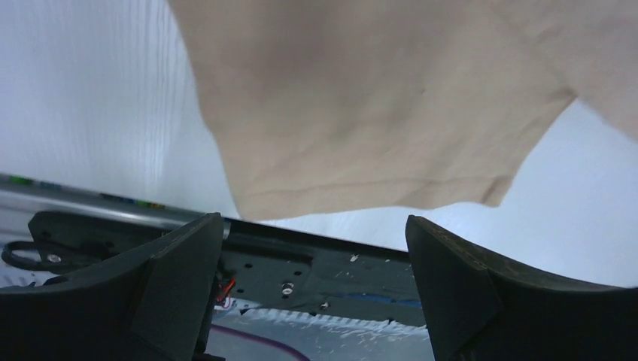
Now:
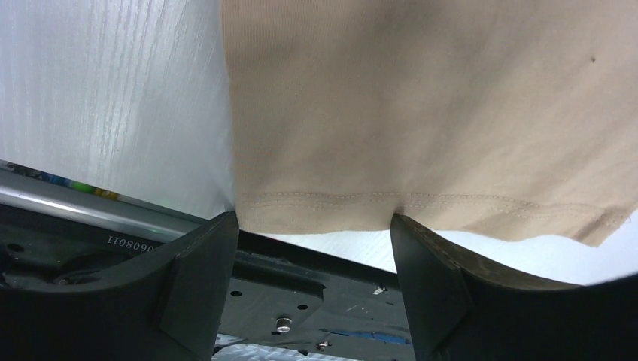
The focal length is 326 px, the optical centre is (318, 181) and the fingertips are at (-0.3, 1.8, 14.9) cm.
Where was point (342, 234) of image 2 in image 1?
[311, 216]
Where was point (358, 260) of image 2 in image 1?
[332, 236]
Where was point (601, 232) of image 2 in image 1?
[496, 196]
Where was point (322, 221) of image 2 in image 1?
[293, 208]
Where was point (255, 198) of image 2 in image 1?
[245, 198]
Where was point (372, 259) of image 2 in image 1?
[343, 235]
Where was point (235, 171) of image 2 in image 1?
[228, 182]
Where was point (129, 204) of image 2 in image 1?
[171, 211]
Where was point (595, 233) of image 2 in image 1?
[492, 197]
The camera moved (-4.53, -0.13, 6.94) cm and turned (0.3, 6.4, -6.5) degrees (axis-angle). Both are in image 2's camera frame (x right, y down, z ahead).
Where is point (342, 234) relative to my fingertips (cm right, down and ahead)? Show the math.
Match in image 1: (311, 216)
Lens distortion: small
With the camera's turn undone = (311, 216) rotated by (-0.3, -6.4, 6.5) degrees = (270, 215)
Shift in x = 270 - 342 = -72 px
Pixels from centre = 270 - 318 = -48 px
Depth = (focal length * move right - pixels from centre * move ahead) / shift = (326 * (-4.53) - (-48) * 6.94) / (-72) = (-1476.78 - (-333.12)) / (-72) = -1143.66 / (-72) = 15.9 cm
Right of the camera = (x - centre x) * depth / focal length = (342 - 318) * 15.9 / 326 = 1.2 cm
Down from the camera = (y - centre y) * depth / focal length = (234 - 181) * 15.9 / 326 = 2.6 cm
Offset = (right, down, depth) - fingertips = (1.2, 2.6, 15.9) - (-0.3, 1.8, 14.9) = (1.5, 0.8, 1.0) cm
Would closing now pinch that exact spot? maybe
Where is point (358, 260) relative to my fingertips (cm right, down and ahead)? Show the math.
Match in image 1: (332, 236)
Lens distortion: small
With the camera's turn undone = (332, 236) rotated by (-0.3, -6.4, 6.5) degrees = (289, 237)
Shift in x = 289 - 358 = -69 px
Pixels from centre = 289 - 318 = -29 px
Depth = (focal length * move right - pixels from centre * move ahead) / shift = (326 * (-4.53) - (-29) * 6.94) / (-69) = (-1476.78 - (-201.26)) / (-69) = -1275.52 / (-69) = 18.5 cm
Right of the camera = (x - centre x) * depth / focal length = (358 - 318) * 18.5 / 326 = 2.3 cm
Down from the camera = (y - centre y) * depth / focal length = (260 - 181) * 18.5 / 326 = 4.5 cm
Offset = (right, down, depth) - fingertips = (2.3, 4.5, 18.5) - (-0.3, 1.8, 14.9) = (2.6, 2.7, 3.6) cm
Would closing now pinch that exact spot? no
